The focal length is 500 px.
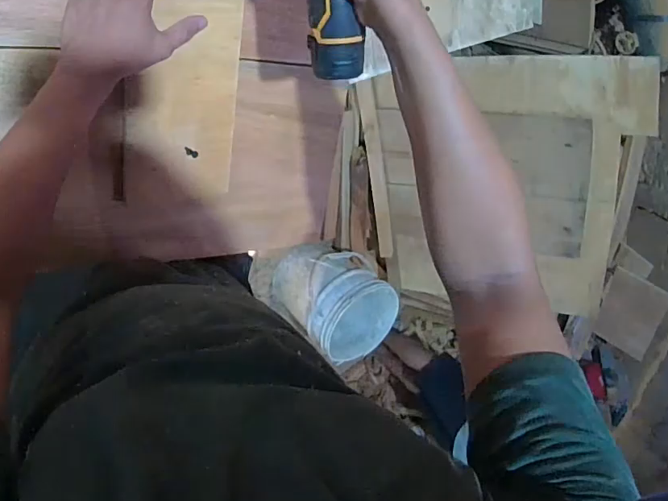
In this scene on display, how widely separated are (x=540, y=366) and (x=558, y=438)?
0.056 meters

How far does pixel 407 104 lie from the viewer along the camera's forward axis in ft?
1.238

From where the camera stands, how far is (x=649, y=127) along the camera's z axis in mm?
1270

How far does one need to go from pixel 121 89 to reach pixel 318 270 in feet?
4.358

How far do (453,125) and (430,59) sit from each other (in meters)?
0.053

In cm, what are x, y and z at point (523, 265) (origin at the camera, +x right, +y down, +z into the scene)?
(15.1, 1.6, 37.6)

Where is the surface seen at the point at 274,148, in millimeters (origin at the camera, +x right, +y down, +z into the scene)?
(-76, -131, 625)

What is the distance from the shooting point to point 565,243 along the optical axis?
164.1cm

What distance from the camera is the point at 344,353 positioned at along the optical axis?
1889mm

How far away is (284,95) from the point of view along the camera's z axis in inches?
23.69

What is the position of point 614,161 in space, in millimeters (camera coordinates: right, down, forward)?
(912, -242, 1390)

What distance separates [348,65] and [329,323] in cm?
134.4

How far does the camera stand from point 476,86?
4.683 ft

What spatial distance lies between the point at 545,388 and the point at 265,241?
47.2cm

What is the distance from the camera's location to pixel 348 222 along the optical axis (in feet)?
6.240

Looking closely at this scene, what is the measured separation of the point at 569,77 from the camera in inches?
51.55

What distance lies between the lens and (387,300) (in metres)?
1.804
